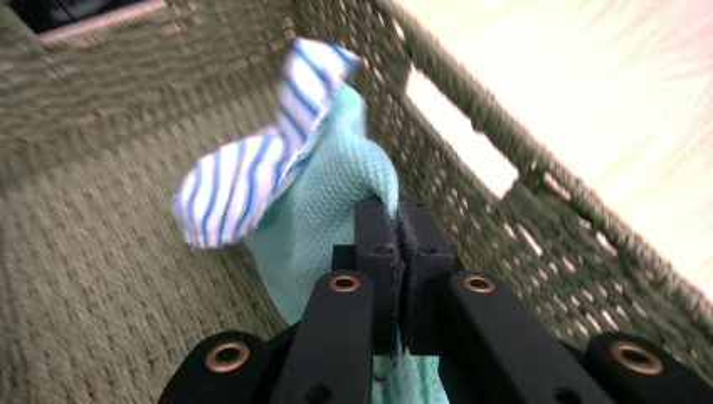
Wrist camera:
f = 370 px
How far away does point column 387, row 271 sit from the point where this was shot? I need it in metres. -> 0.080 m
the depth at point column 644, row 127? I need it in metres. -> 0.304 m
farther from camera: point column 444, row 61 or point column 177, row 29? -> Point column 177, row 29
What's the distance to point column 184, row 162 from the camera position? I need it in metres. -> 0.266 m
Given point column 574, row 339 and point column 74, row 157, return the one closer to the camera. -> Point column 574, row 339
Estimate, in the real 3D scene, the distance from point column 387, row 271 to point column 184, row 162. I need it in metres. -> 0.234 m
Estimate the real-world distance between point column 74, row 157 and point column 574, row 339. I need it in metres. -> 0.341 m
